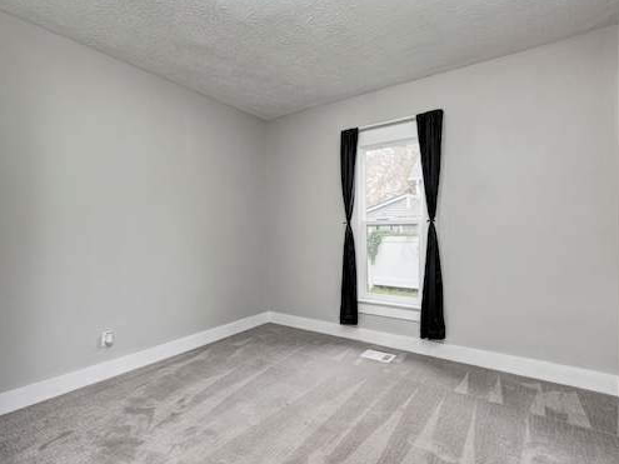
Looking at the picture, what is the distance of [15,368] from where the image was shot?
2537 millimetres

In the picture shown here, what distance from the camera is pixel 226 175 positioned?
406 centimetres

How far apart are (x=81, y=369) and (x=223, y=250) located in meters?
1.69

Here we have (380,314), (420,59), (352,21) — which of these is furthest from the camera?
(380,314)

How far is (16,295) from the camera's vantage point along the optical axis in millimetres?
2554

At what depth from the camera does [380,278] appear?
371cm

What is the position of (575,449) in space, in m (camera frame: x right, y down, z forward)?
(1.52, 1.24, 1.75)

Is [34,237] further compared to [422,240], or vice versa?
[422,240]

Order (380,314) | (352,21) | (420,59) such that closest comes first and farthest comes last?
(352,21), (420,59), (380,314)

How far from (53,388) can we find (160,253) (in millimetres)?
1304

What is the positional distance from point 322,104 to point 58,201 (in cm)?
279

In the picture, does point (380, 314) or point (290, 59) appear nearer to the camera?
point (290, 59)

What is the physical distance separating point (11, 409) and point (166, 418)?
1134 millimetres

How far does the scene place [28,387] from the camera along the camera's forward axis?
2.58 meters

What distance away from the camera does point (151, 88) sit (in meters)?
3.33

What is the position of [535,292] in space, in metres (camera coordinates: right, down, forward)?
(1.92, 0.51, 2.64)

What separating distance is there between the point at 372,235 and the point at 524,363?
1.89 metres

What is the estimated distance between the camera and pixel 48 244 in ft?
8.84

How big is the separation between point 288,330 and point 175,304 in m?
1.37

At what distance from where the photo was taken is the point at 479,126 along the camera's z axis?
9.52 ft

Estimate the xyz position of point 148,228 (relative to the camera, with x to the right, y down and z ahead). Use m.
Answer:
(-1.53, -0.04, 3.30)

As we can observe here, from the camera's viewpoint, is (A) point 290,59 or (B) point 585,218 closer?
(B) point 585,218

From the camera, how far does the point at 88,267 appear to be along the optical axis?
291 cm
